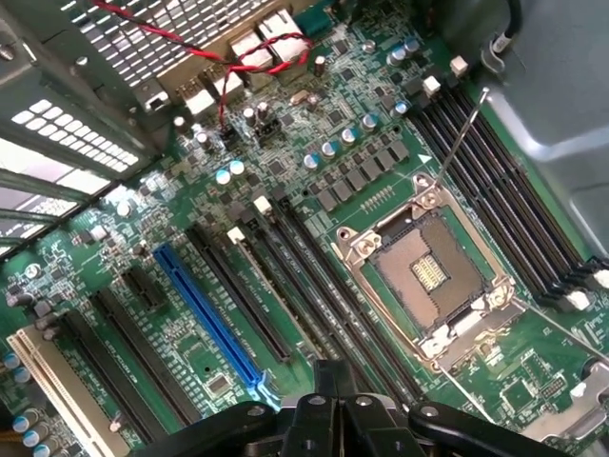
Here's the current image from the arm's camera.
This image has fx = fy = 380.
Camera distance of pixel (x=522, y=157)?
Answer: 9.0 in, roughly.
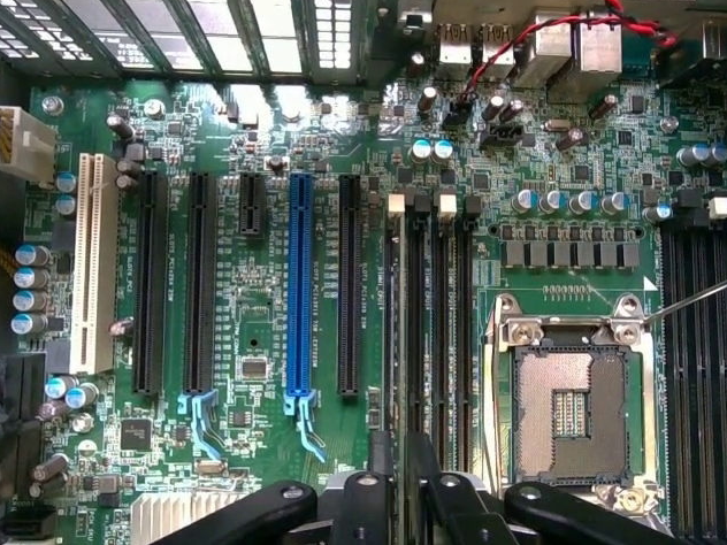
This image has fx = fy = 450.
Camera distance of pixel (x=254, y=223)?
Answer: 7.3 in, roughly.
